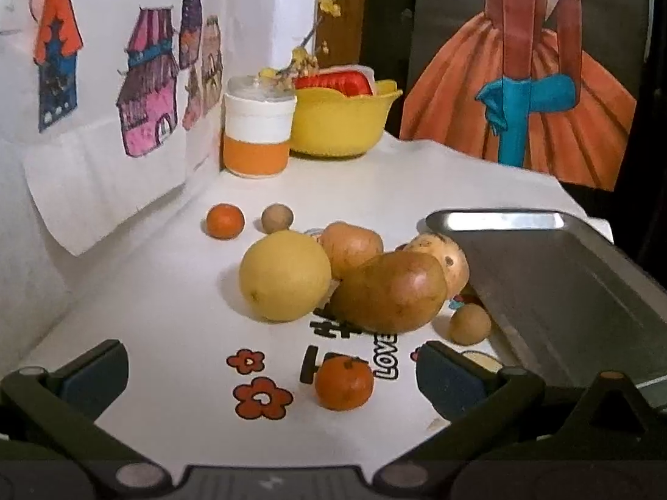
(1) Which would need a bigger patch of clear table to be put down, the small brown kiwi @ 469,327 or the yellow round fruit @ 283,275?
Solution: the yellow round fruit
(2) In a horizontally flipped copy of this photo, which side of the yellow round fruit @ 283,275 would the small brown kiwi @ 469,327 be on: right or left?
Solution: left
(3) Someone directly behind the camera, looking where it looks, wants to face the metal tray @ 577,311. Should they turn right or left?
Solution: right
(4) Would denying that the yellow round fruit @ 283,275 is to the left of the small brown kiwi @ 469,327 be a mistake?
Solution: yes
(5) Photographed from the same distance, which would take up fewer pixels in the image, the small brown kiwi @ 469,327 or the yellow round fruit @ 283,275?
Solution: the small brown kiwi
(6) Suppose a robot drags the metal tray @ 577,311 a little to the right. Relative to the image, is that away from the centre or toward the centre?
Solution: away from the centre
